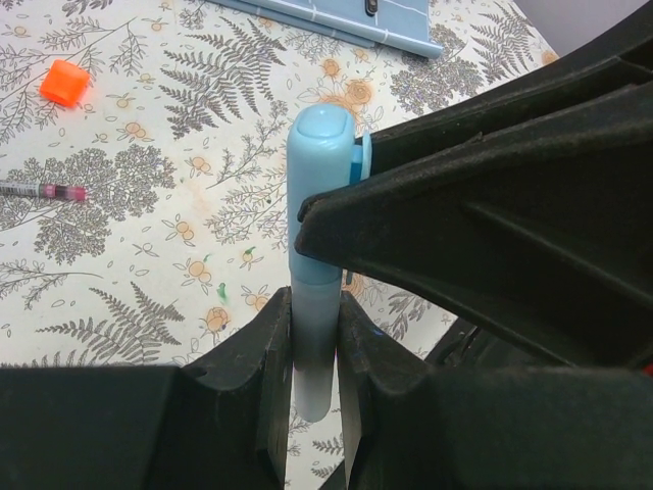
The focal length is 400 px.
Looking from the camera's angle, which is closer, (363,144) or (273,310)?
(363,144)

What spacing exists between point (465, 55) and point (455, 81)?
0.158ft

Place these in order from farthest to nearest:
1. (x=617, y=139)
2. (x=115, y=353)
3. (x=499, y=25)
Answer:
1. (x=499, y=25)
2. (x=115, y=353)
3. (x=617, y=139)

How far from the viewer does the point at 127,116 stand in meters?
0.336

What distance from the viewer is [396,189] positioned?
0.261ft

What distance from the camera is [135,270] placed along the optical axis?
30.8cm

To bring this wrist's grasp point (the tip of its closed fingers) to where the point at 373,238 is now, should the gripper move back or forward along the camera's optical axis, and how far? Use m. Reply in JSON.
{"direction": "back", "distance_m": 0.063}

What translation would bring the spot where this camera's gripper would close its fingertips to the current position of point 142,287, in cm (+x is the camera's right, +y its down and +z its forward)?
(-13.4, 1.2, 15.7)

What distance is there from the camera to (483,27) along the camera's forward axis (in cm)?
52.6

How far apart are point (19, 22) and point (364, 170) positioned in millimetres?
385

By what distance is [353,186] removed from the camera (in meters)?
0.085

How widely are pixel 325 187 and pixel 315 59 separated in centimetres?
37.9

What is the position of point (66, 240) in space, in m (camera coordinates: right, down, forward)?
(-0.189, -0.006, 0.297)

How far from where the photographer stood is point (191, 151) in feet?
1.139

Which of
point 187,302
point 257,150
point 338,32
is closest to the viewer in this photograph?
point 187,302

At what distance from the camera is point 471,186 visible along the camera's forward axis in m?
0.077

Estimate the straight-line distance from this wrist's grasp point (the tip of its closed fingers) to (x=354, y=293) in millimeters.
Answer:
220

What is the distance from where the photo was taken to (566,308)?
91mm

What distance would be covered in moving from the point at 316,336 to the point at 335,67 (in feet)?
1.232

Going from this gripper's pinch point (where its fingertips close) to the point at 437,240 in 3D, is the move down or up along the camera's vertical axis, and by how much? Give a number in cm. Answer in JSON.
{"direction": "up", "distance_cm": 2.0}

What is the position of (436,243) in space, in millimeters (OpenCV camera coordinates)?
(25, -1, 86)

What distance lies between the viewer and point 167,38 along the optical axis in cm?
36.7

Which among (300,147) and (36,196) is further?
(36,196)

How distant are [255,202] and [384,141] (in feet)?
0.873

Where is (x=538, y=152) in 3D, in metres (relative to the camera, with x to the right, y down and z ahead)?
(0.040, -0.017, 0.072)

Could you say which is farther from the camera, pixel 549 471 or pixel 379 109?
pixel 379 109

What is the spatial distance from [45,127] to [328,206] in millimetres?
327
